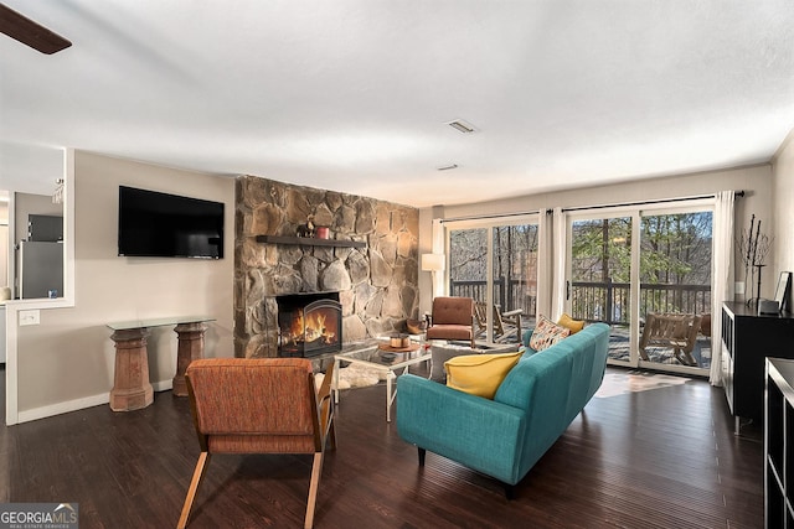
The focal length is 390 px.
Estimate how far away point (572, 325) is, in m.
3.773
